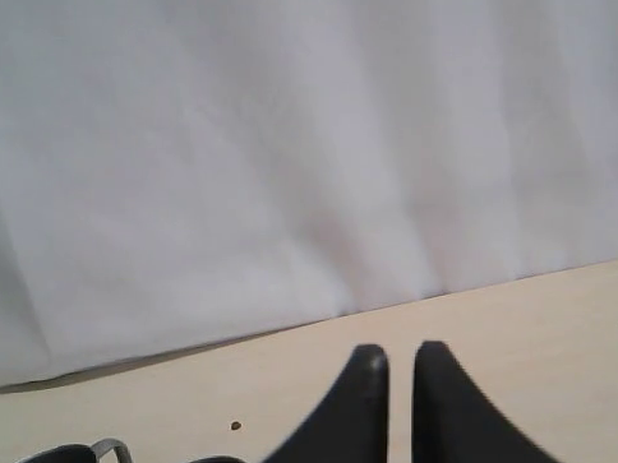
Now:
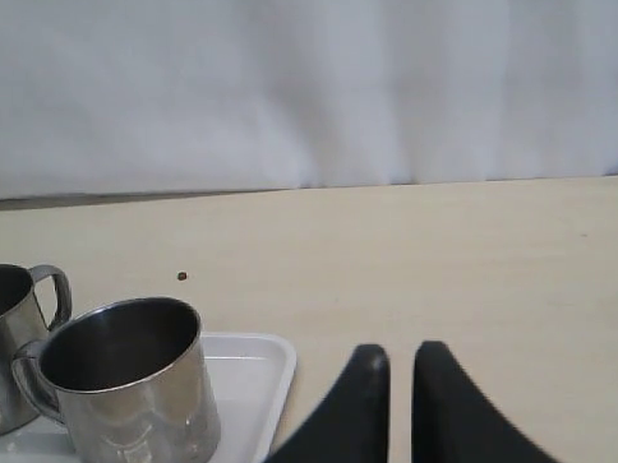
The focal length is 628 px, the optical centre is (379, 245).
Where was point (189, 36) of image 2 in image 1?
[217, 198]
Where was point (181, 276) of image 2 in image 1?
[235, 425]
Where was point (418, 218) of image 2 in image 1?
[454, 329]
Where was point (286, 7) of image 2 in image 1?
[299, 157]
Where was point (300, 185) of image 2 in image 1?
[338, 314]
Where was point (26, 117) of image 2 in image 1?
[78, 296]
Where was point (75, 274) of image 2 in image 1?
[135, 440]
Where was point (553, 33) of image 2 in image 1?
[549, 135]
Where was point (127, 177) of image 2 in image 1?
[174, 335]
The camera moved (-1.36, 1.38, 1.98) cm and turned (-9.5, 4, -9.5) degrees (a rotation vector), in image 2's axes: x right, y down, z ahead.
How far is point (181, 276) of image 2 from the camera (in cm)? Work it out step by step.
In image 1: (235, 425)
Lens distortion: small
Corrected for the turn = (235, 425) rotated by (9.5, -4, 9.5) degrees = (174, 290)
Shift in y = 290 − 276 = 14 px
Pixels from centre = 290 − 245 = 45 px
Depth = (focal length × move down − pixels from centre × move ahead) / shift = (628 × 1.38 − 45 × 1.98) / 14 = (866.64 − 89.1) / 14 = 777.54 / 14 = 55.5 cm
